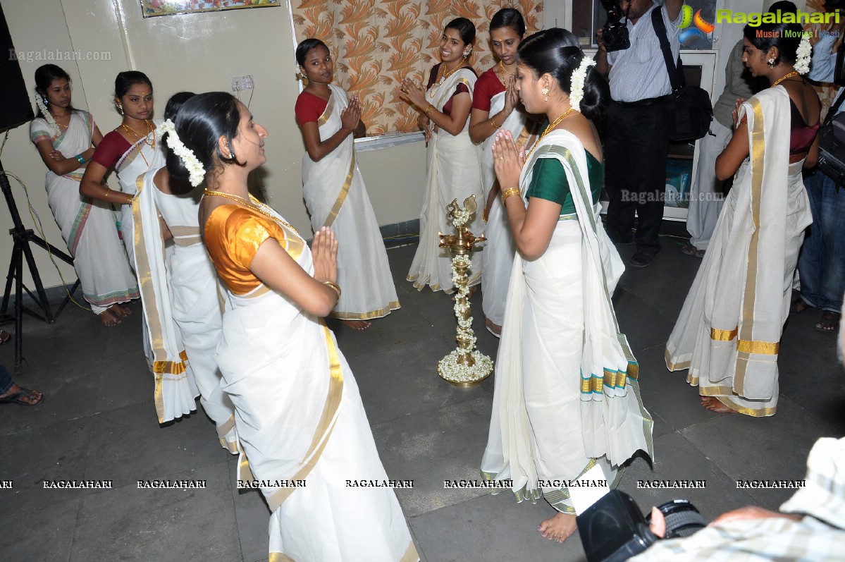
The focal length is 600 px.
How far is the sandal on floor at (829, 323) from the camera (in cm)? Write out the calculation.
Edges: (816, 322), (839, 326)
Actual size ≈ 12.6 cm
Size in pixels = √((839 − 816)² + (326 − 322)²) = 23 px
Distance = focal length × actual size ÷ size in pixels = 600 × 12.6 ÷ 23 = 328.7 cm
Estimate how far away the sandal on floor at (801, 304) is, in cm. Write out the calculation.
Edges: (791, 311), (812, 306)
Actual size ≈ 13.3 cm
Size in pixels = √((812 − 791)² + (311 − 306)²) = 22 px
Distance = focal length × actual size ÷ size in pixels = 600 × 13.3 ÷ 22 = 362.7 cm
